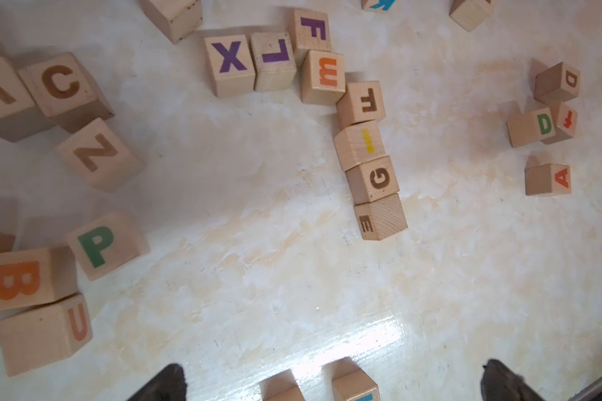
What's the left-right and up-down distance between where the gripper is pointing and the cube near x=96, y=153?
left 141 mm; up 36 mm
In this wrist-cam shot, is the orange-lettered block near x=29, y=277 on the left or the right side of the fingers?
left
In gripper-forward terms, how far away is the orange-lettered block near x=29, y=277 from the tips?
about 67 mm
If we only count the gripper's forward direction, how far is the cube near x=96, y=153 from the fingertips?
about 111 mm
